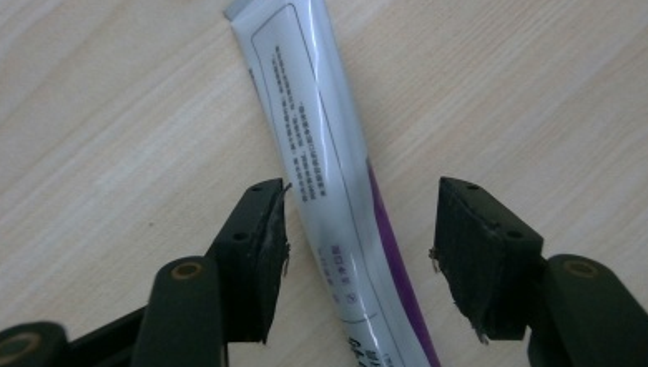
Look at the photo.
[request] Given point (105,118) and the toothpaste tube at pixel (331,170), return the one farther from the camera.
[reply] Point (105,118).
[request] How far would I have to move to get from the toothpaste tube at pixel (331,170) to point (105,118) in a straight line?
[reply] ~3.5 inches.
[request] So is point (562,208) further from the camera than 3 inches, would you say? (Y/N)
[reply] Y.
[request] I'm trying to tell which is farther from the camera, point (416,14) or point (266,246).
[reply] Point (416,14).
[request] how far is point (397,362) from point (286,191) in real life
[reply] ~2.9 inches.
